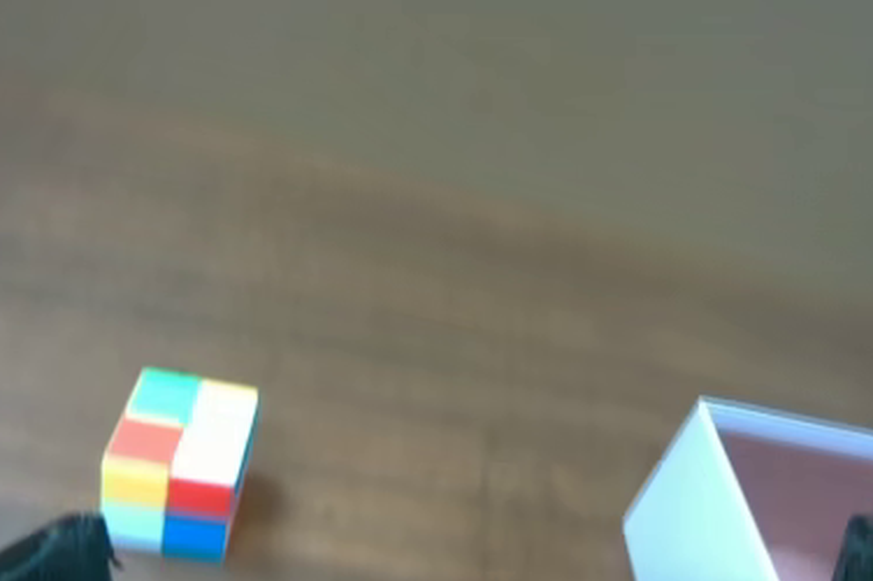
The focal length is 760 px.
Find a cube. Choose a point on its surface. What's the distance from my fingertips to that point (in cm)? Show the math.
Where the fingertips would meet: pixel (470, 553), depth ≈ 9.5 cm
Cube: pixel (179, 447), depth ≈ 28.8 cm
Ahead = object depth - fingertip depth = 28.8 - 9.5 = 19.3 cm
Right of the fingertips ≈ -11.3 cm
Down from the fingertips ≈ 2.8 cm
Total distance = √(ahead² + right² + down²) = √(19.3² + (-11.3)² + 2.8²) = 22.5 cm
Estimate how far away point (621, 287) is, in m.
0.592
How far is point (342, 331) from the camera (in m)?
0.452
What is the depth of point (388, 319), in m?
0.473
